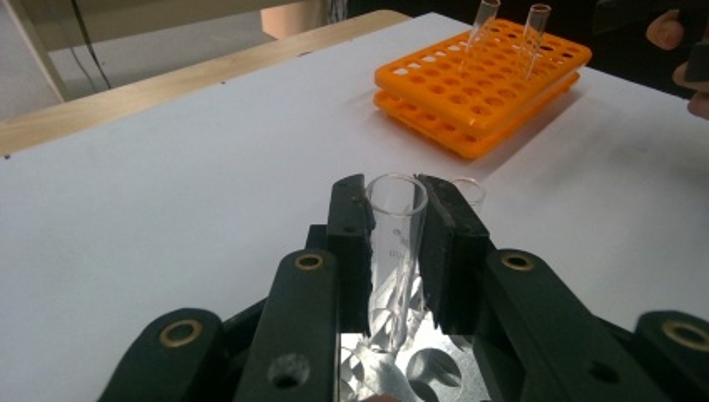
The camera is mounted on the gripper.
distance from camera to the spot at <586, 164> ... 33 centimeters.
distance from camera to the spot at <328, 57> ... 47 centimeters.
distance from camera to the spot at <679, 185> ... 32 centimeters.
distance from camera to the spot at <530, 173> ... 32 centimeters.
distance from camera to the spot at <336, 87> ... 41 centimeters.
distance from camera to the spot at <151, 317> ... 21 centimeters.
